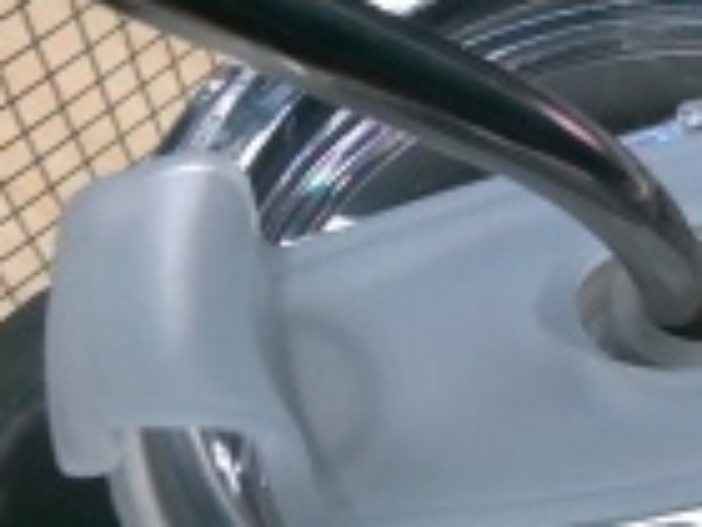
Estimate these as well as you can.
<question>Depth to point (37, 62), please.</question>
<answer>51.9 cm</answer>
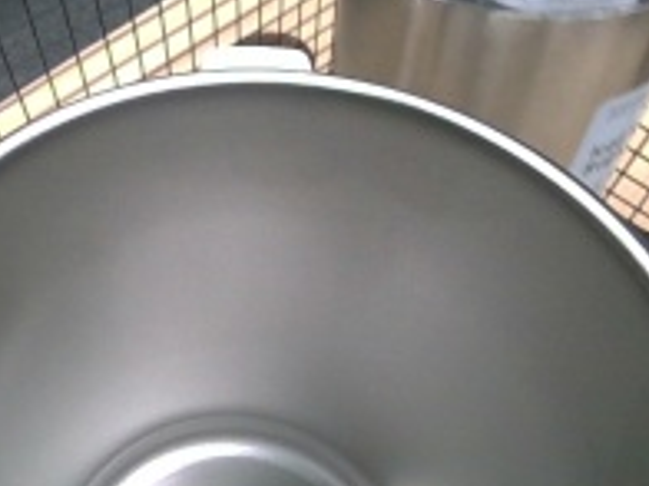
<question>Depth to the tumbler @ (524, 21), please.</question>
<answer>16.2 cm</answer>
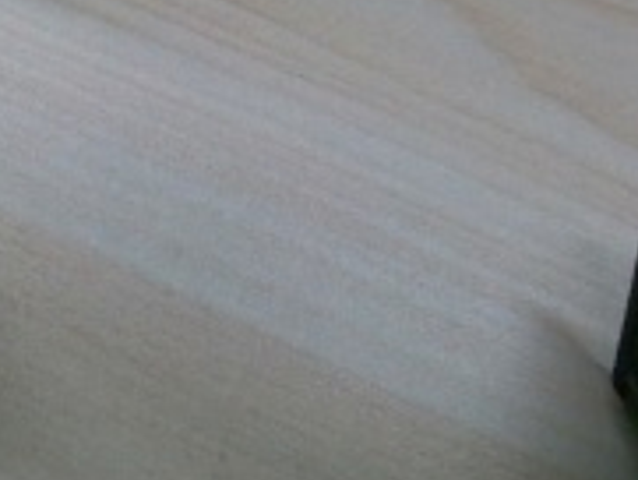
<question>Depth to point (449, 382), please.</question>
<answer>10.3 cm</answer>
